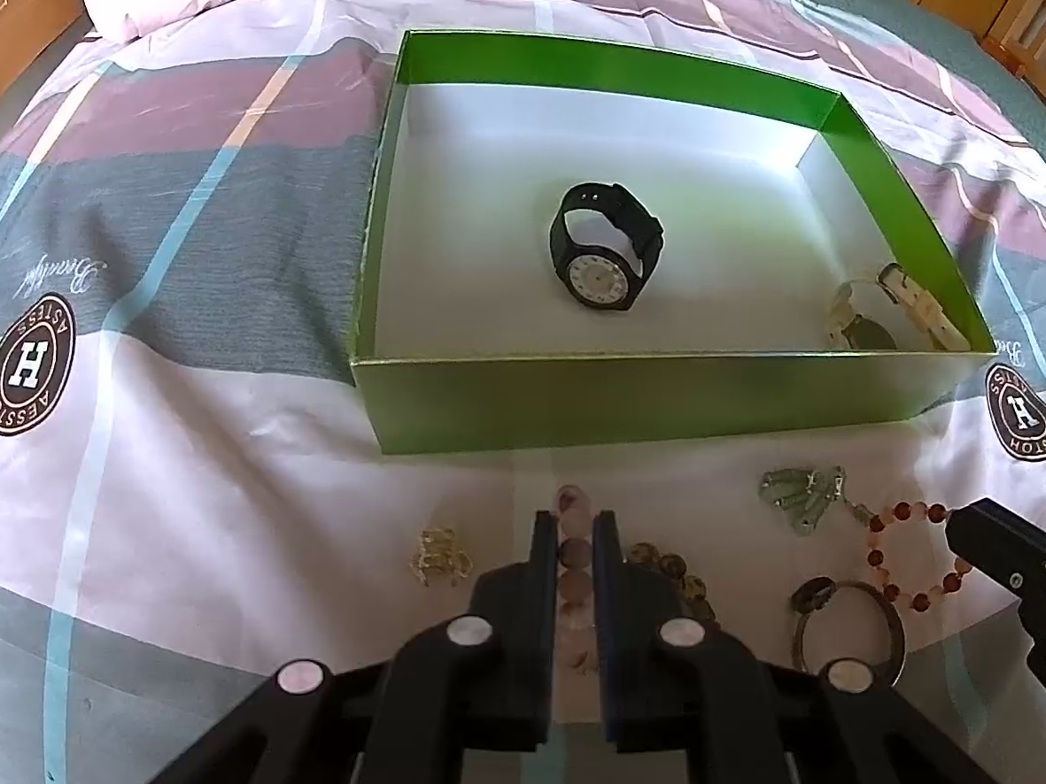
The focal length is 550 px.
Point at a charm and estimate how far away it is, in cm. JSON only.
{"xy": [439, 555], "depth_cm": 19.0}
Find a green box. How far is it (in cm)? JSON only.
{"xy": [464, 311], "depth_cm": 24.1}
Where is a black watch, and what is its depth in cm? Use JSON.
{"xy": [597, 275], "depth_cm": 24.0}
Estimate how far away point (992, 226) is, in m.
0.372
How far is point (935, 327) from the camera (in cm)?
21.8
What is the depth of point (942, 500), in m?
0.243
